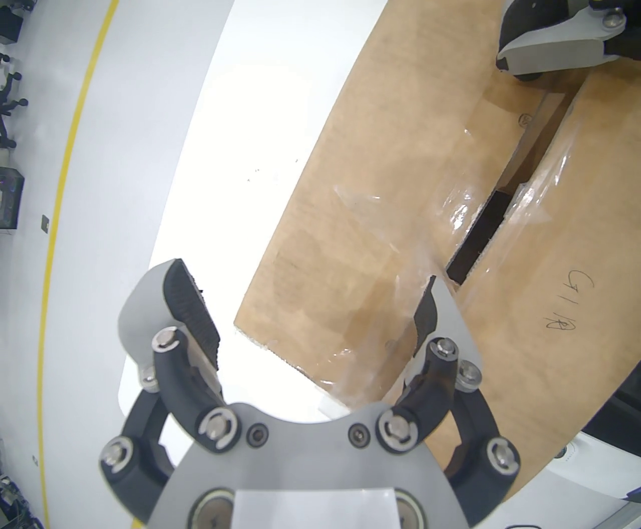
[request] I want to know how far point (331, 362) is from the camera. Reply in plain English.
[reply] In this image, the depth of point (331, 362) is roughly 181 millimetres.
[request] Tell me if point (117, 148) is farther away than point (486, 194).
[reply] yes
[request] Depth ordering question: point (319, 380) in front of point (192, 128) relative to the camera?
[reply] yes
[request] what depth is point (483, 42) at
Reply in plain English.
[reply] The range from the camera to point (483, 42) is 132 millimetres.
